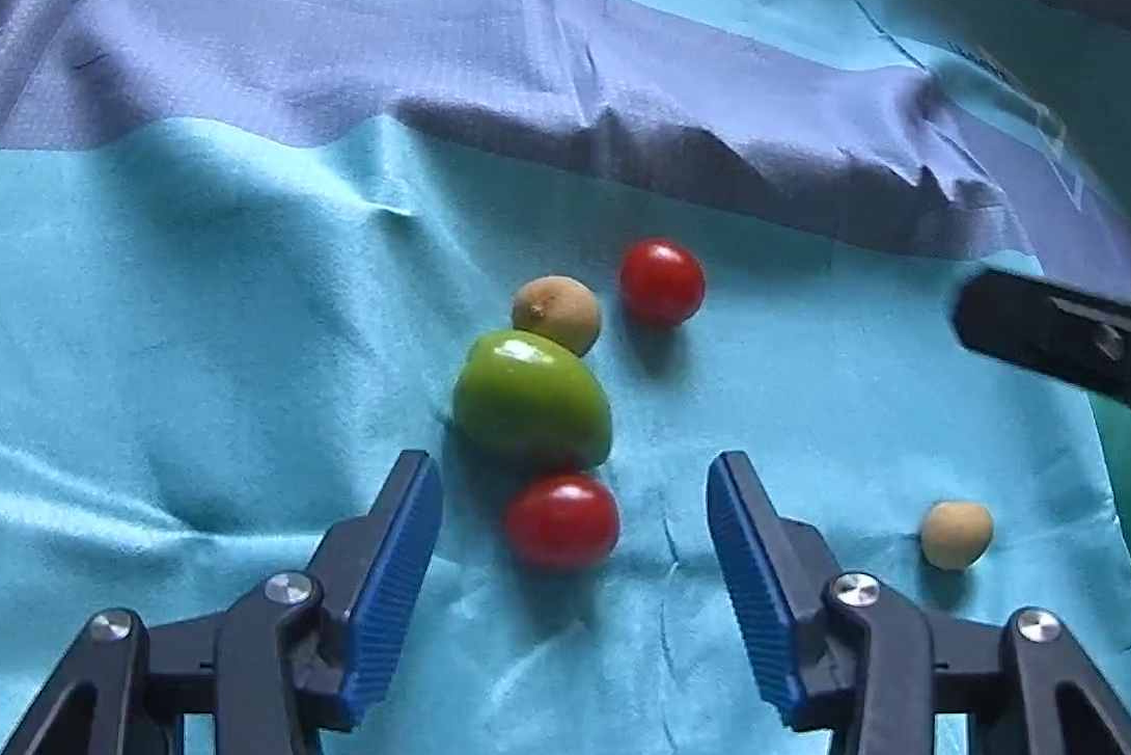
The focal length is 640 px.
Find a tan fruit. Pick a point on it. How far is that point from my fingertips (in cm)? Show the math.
Where the fingertips would meet: at (583, 474), depth ≈ 13.1 cm
Tan fruit: at (557, 314), depth ≈ 17.7 cm
Ahead = object depth - fingertip depth = 17.7 - 13.1 = 4.6 cm
Right of the fingertips ≈ -0.7 cm
Down from the fingertips ≈ -3.3 cm
Straight-line distance = √(ahead² + right² + down²) = √(4.6² + (-0.7)² + (-3.3)²) = 5.7 cm
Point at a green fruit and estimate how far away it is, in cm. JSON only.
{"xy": [533, 397], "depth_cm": 15.3}
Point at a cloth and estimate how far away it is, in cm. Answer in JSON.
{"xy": [116, 405], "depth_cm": 13.8}
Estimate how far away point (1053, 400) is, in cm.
22.1
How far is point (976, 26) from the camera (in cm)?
48.8
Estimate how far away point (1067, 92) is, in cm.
50.5
